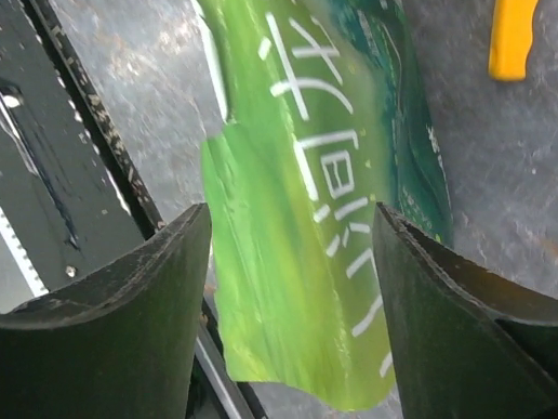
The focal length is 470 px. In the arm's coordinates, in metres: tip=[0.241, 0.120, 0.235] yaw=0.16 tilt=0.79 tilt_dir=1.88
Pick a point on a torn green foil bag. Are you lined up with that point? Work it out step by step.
Torn green foil bag: pixel (323, 148)
Where the gripper would land, going straight down: (299, 203)
Gap right in the image ≈ 0.008 m
Gap up in the image ≈ 0.019 m
Image right, in the arm's axes = (cos(yaw), sin(yaw)) = (cos(0.16), sin(0.16)) = (0.987, 0.159)
Image up, in the arm's axes = (-sin(yaw), cos(yaw)) = (-0.159, 0.987)
Move = gap right × image right + gap up × image up = 0.008 × (0.987, 0.159) + 0.019 × (-0.159, 0.987) = (0.005, 0.020) m
Target = tip + move = (0.241, 0.120) + (0.005, 0.020) = (0.246, 0.140) m
Length of the move = √(0.005² + 0.020²) = 0.021 m
Lined up (within 0.02 m)? 0.021 ≥ 0.02, so no
